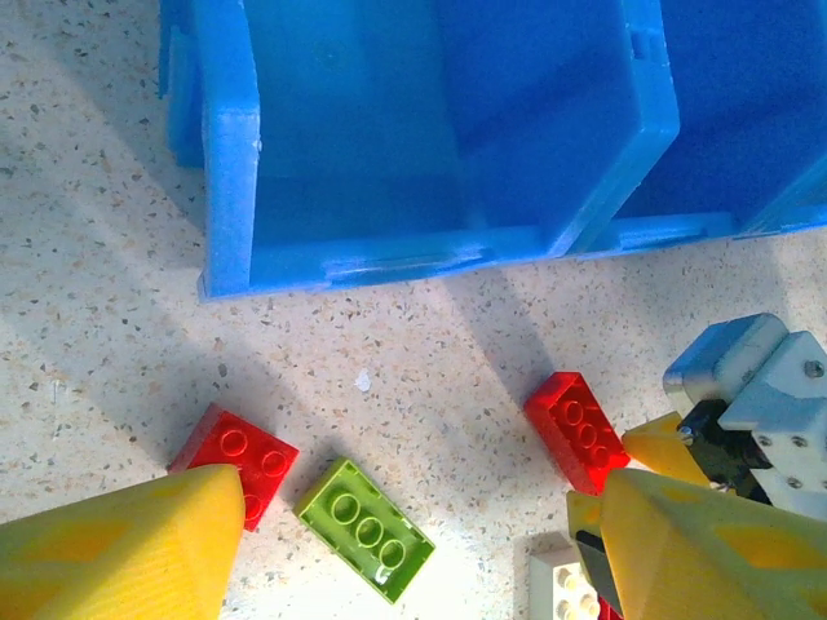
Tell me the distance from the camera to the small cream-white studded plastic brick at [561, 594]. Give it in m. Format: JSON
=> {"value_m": 0.258}
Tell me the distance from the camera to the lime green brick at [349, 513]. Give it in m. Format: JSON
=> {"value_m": 0.219}
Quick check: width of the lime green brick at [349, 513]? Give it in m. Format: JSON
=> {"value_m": 0.031}
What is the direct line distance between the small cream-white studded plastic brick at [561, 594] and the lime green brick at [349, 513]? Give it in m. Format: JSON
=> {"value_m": 0.126}
